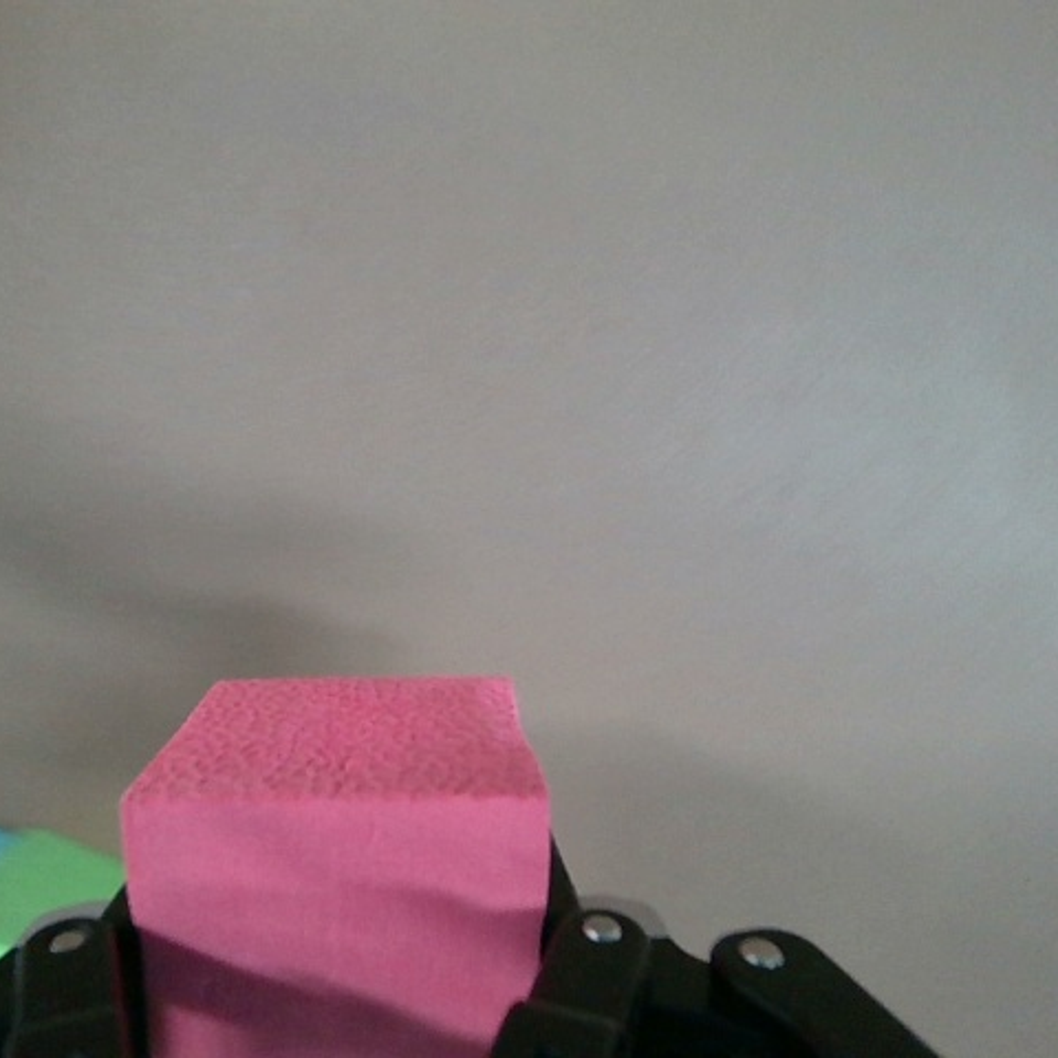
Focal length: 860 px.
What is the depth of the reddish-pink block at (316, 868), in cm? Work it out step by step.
Physical size ≈ 5.8 cm
Edges: (128, 868), (547, 868)
Apparent size = 547 - 128 = 419 px
Distance = focal length * physical size / apparent size = 860 * 5.8 / 419 = 11.9 cm
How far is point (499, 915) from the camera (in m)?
0.12
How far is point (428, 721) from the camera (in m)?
0.15
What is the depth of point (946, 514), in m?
0.26
